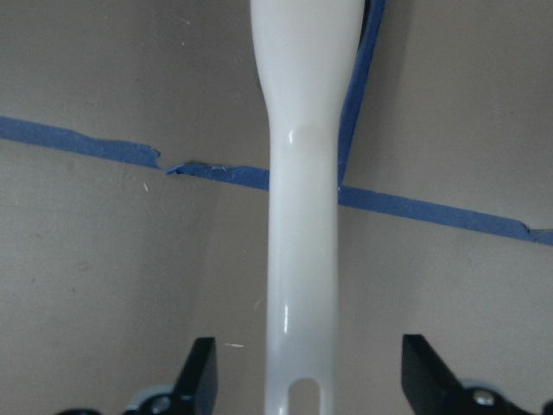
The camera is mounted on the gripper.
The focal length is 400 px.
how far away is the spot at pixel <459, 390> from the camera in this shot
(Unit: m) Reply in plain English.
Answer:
About 0.111 m.
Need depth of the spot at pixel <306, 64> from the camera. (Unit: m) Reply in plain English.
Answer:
0.130 m.
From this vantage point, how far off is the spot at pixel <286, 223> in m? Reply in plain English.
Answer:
It's roughly 0.129 m from the lens.
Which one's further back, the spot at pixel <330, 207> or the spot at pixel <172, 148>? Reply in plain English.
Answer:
It's the spot at pixel <172, 148>.
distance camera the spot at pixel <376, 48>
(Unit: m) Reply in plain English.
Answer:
It's 0.183 m away.
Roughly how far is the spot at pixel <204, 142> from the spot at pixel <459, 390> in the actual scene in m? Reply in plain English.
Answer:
0.141 m or so.
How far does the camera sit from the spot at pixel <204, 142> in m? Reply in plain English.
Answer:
Looks like 0.187 m.
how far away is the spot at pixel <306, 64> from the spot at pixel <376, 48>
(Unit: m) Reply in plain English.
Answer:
Around 0.069 m.
